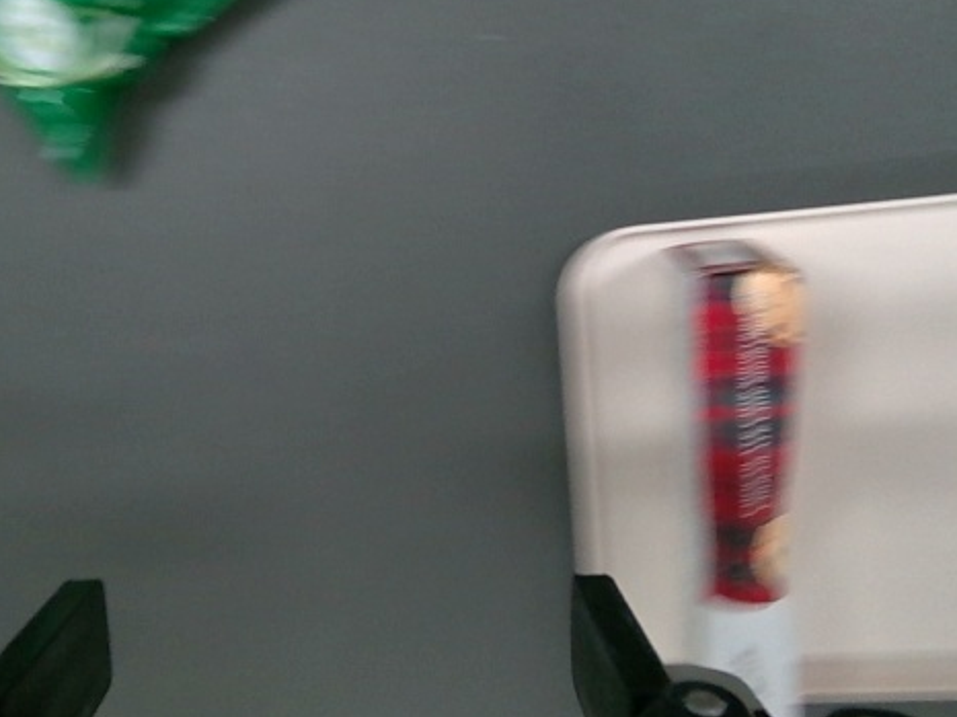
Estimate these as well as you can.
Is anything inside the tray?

Yes, a long red and black plaid package is in it.

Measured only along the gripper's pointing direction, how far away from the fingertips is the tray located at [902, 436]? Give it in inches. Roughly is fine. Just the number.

8

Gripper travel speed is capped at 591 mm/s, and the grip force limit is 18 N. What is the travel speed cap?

591 mm/s

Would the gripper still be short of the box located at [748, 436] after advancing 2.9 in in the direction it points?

Yes.

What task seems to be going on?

Sorting packaged items with a tray

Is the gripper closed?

No, its fingers are apart.

